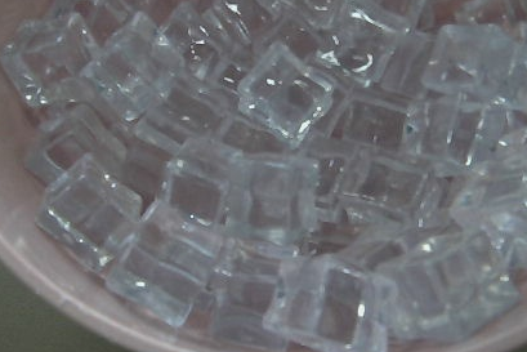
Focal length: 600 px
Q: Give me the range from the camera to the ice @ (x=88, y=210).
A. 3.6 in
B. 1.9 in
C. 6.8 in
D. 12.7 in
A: C. 6.8 in
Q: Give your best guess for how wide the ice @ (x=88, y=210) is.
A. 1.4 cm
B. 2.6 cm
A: B. 2.6 cm
